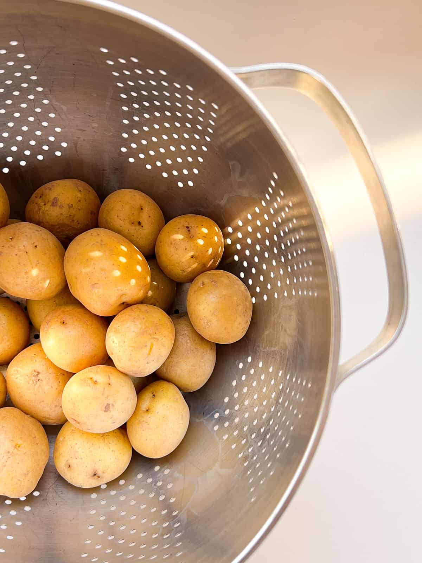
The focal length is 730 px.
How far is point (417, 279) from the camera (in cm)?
42.9
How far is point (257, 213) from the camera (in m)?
0.355
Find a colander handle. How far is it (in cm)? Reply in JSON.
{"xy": [371, 182], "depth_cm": 31.6}
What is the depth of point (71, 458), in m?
0.341
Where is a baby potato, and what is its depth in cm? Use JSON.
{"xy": [106, 271], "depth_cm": 33.2}
